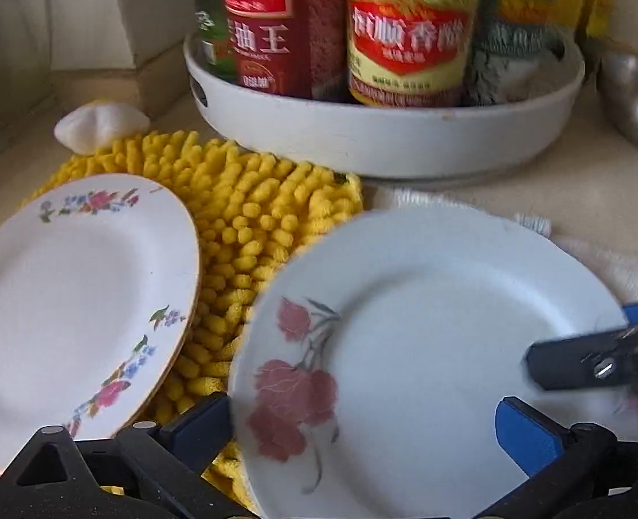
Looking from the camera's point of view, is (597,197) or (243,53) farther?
(597,197)

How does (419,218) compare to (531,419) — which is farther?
(419,218)

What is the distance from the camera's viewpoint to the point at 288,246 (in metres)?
0.20

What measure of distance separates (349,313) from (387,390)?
0.04 meters

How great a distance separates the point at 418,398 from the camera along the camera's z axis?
6.11 inches

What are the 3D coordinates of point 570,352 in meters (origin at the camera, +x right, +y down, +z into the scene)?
(0.082, 0.029, 0.121)

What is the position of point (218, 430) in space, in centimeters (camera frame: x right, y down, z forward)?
(-3.3, 5.3, 12.6)

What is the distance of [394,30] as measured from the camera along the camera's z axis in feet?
0.56

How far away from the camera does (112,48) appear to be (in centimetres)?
28.9

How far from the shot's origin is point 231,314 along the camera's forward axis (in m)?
0.18

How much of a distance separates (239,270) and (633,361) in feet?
0.53

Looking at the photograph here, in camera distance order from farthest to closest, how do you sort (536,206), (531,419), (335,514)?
(536,206)
(335,514)
(531,419)

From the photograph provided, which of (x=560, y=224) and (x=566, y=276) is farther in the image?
(x=560, y=224)

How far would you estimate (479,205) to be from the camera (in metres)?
0.23

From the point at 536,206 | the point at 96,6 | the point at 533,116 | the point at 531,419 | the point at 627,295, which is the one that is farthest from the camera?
the point at 96,6

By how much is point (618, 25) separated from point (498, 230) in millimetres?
345

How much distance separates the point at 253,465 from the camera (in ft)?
0.45

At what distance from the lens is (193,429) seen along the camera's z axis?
11.0cm

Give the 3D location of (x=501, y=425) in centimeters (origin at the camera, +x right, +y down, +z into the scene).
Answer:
(6.0, 5.5, 12.6)

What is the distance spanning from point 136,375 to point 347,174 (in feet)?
0.47

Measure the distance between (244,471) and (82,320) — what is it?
0.11m

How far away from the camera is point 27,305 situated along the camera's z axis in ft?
0.62

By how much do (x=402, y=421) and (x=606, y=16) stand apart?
1.256ft
